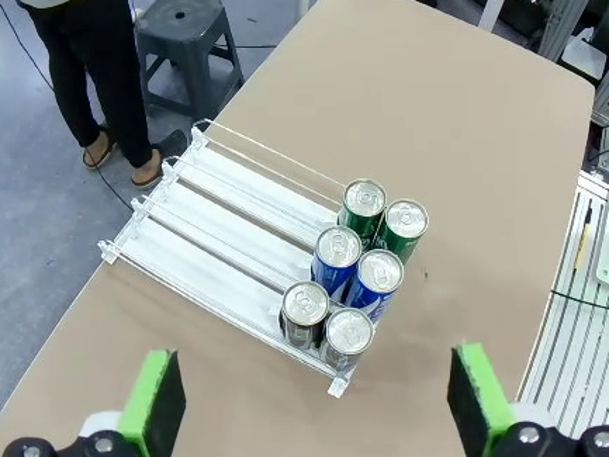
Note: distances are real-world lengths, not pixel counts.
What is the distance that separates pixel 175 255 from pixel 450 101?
1.763 feet

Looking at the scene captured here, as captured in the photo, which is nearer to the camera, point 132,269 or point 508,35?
point 132,269

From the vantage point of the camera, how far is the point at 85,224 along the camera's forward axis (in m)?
1.70

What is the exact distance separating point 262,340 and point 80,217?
1311 millimetres

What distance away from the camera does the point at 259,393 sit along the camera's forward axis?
0.62 metres

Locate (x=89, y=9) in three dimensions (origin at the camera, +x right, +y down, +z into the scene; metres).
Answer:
(-0.512, -0.510, 1.042)

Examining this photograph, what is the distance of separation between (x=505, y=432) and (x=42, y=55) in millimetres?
2481

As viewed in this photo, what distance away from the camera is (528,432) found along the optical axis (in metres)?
0.09

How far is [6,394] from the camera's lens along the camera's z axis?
54.90 inches

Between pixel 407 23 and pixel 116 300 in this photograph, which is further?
pixel 407 23

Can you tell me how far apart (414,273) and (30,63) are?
2123mm

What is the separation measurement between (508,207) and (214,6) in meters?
1.31

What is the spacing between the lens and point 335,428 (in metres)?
0.61

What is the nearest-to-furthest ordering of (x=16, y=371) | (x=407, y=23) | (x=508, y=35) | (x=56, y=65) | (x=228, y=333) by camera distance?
(x=228, y=333), (x=407, y=23), (x=56, y=65), (x=16, y=371), (x=508, y=35)

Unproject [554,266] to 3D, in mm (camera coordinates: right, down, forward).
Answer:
(388, 63, 721)

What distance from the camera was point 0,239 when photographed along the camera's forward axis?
164.2cm

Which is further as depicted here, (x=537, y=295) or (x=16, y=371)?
(x=16, y=371)

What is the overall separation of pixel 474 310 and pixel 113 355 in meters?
0.50

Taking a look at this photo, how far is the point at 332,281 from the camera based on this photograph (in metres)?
0.59

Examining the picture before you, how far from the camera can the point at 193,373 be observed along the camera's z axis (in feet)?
2.06

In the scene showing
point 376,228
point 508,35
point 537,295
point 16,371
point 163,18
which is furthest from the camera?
point 508,35

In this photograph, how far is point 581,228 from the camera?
0.92m

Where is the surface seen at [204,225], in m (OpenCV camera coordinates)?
(-0.143, -0.003, 0.715)
